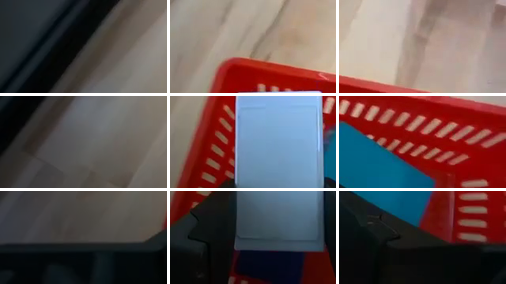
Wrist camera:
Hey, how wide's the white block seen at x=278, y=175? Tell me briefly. Around 3.4 cm across.
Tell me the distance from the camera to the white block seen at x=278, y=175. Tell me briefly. Maybe 9.8 cm.
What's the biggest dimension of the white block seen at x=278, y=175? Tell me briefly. Somewhere around 6.2 cm.
